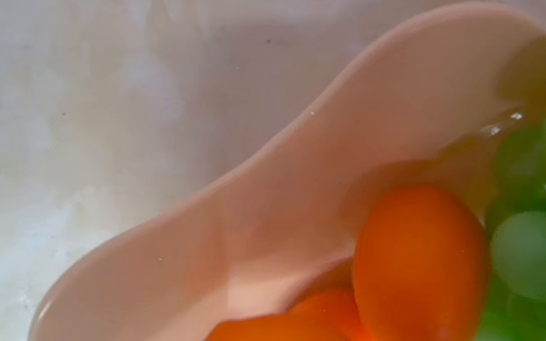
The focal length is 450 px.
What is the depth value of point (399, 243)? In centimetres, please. 11
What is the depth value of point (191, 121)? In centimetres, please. 16
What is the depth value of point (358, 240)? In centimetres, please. 12
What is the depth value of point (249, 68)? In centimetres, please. 16
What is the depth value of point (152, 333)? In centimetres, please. 13
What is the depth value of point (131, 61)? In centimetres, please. 16
